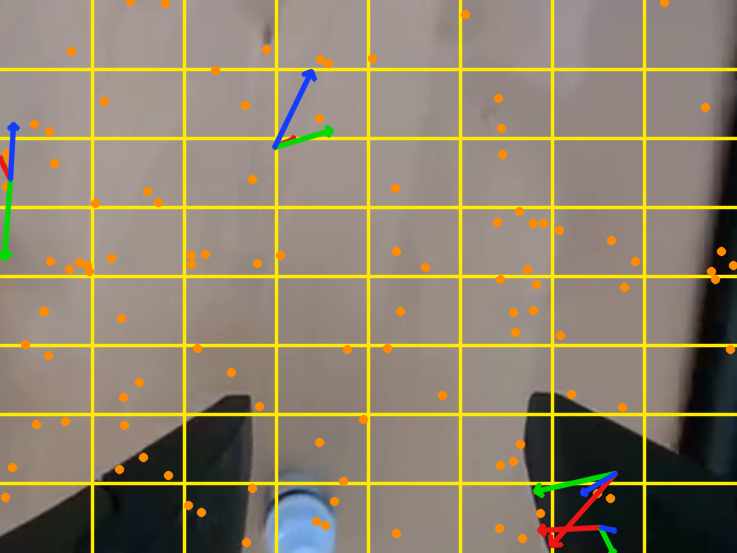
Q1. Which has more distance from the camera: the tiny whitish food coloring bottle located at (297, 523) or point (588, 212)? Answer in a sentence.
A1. Point (588, 212) lies farther out.

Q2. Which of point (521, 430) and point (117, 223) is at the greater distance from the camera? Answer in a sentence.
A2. I'd go with point (117, 223).

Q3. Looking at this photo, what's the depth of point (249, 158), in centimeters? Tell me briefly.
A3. Estimated at 22.5 cm.

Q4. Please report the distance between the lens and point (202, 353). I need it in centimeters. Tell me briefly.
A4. Roughly 21.4 cm from the viewpoint.

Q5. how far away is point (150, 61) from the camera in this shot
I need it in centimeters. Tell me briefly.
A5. Roughly 22.2 cm.

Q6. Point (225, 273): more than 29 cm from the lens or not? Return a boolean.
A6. false

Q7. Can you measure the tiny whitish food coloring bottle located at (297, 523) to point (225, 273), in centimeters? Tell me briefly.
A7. Looks like 8.1 cm.

